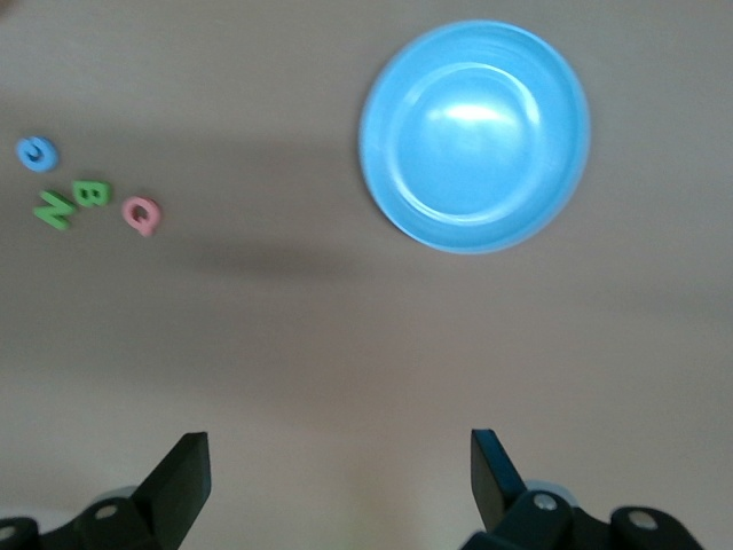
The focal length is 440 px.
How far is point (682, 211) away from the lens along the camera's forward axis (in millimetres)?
428

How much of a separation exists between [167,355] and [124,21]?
1.104ft

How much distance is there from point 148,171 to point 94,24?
0.131 meters

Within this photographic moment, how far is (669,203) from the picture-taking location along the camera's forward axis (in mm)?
426

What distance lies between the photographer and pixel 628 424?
0.508 metres

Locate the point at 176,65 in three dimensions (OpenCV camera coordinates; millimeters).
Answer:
(-176, -193, 402)

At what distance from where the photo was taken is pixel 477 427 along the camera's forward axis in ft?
1.694

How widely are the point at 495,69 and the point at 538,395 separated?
1.136ft

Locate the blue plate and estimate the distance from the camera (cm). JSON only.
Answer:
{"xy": [475, 136], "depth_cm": 40.9}

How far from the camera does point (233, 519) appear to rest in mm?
582

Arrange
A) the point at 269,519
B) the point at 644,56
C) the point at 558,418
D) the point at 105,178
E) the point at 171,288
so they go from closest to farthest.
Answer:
the point at 644,56, the point at 105,178, the point at 171,288, the point at 558,418, the point at 269,519

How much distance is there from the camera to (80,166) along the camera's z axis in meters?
0.435

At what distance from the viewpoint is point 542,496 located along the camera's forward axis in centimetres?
10.4

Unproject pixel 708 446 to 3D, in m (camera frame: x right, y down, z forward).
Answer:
(0.397, 0.198, 0.514)

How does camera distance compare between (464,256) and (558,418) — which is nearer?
(464,256)

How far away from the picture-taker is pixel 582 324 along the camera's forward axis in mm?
470

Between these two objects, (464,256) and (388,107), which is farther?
(464,256)

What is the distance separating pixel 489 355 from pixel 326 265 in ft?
0.666
